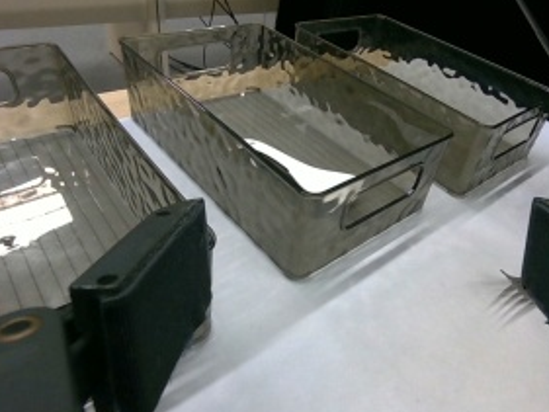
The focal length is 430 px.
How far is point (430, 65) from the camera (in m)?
0.539
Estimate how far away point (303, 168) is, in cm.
38.7
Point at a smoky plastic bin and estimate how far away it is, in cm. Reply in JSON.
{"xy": [309, 153], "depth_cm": 40.8}
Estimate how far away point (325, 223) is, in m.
0.265
